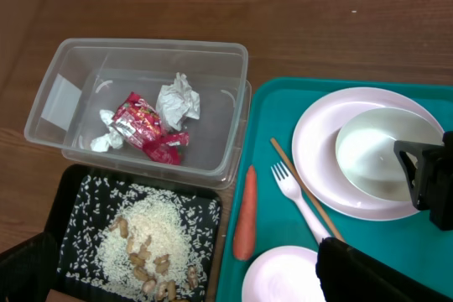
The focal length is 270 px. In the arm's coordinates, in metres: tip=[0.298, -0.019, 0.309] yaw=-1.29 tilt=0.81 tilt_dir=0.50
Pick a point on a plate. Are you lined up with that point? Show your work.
Plate: at (323, 120)
Spot straight below the gripper: (236, 246)
Gap right in the image ≈ 0.134 m
Gap up in the image ≈ 0.176 m
Image right, in the arm's axes = (cos(yaw), sin(yaw)) = (cos(-1.29), sin(-1.29)) = (0.277, -0.961)
Image up, in the arm's axes = (-sin(yaw), cos(yaw)) = (0.961, 0.277)
Move = gap right × image right + gap up × image up = 0.134 × (0.277, -0.961) + 0.176 × (0.961, 0.277) = (0.206, -0.080) m
Goal = tip + move = (0.298, -0.019) + (0.206, -0.080) = (0.504, -0.099) m
Length of the move = √(0.206² + (-0.080)²) = 0.221 m
Lined up (within 0.02 m)? 0.221 ≥ 0.02, so no
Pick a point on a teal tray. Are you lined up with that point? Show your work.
Teal tray: at (404, 242)
Spot straight below the gripper: (236, 246)
Gap right in the image ≈ 0.206 m
Gap up in the image ≈ 0.005 m
Image right, in the arm's axes = (cos(yaw), sin(yaw)) = (cos(-1.29), sin(-1.29)) = (0.277, -0.961)
Image up, in the arm's axes = (-sin(yaw), cos(yaw)) = (0.961, 0.277)
Move = gap right × image right + gap up × image up = 0.206 × (0.277, -0.961) + 0.005 × (0.961, 0.277) = (0.062, -0.197) m
Goal = tip + move = (0.298, -0.019) + (0.062, -0.197) = (0.360, -0.216) m
Length of the move = √(0.062² + (-0.197)²) = 0.207 m
Lined up (within 0.02 m)? 0.207 ≥ 0.02, so no
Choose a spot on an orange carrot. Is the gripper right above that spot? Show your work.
Orange carrot: at (247, 223)
Spot straight below the gripper: (236, 246)
Gap right in the image ≈ 0.015 m
Gap up in the image ≈ 0.030 m
Image right, in the arm's axes = (cos(yaw), sin(yaw)) = (cos(-1.29), sin(-1.29)) = (0.277, -0.961)
Image up, in the arm's axes = (-sin(yaw), cos(yaw)) = (0.961, 0.277)
Move = gap right × image right + gap up × image up = 0.015 × (0.277, -0.961) + 0.030 × (0.961, 0.277) = (0.033, -0.006) m
Goal = tip + move = (0.298, -0.019) + (0.033, -0.006) = (0.331, -0.025) m
Length of the move = √(0.033² + (-0.006)²) = 0.034 m
Lined up (within 0.02 m)? 0.034 ≥ 0.02, so no
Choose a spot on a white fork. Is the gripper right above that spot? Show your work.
White fork: at (287, 184)
Spot straight below the gripper: (236, 246)
Gap right in the image ≈ 0.074 m
Gap up in the image ≈ 0.084 m
Image right, in the arm's axes = (cos(yaw), sin(yaw)) = (cos(-1.29), sin(-1.29)) = (0.277, -0.961)
Image up, in the arm's axes = (-sin(yaw), cos(yaw)) = (0.961, 0.277)
Move = gap right × image right + gap up × image up = 0.074 × (0.277, -0.961) + 0.084 × (0.961, 0.277) = (0.101, -0.048) m
Goal = tip + move = (0.298, -0.019) + (0.101, -0.048) = (0.399, -0.067) m
Length of the move = √(0.101² + (-0.048)²) = 0.112 m
Lined up (within 0.02 m)? 0.112 ≥ 0.02, so no
